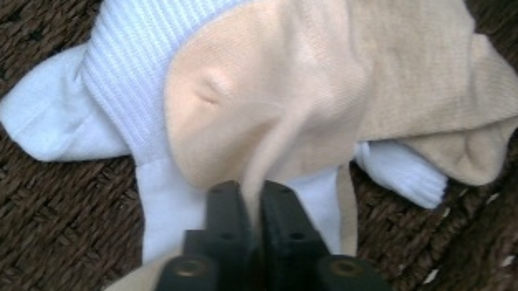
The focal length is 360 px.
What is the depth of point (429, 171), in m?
0.16
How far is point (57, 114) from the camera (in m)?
0.13
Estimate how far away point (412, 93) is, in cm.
14.8
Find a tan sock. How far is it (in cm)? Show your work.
Location: (265, 91)
Opposite edges: (168, 120), (364, 71)
Size in pixels = sqrt((364 - 168)^2 + (120 - 71)^2) = 202 px
True size: about 6.2 cm
Distance from the camera = focal length * true size / size in pixels = 360 * 6.2 / 202 = 11.0 cm
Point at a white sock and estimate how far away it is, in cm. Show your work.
Location: (398, 167)
Opposite edges: (390, 189), (411, 148)
Size in pixels = sqrt((411 - 390)^2 + (189 - 148)^2) = 46 px
True size: about 2.0 cm
Distance from the camera = focal length * true size / size in pixels = 360 * 2.0 / 46 = 15.7 cm
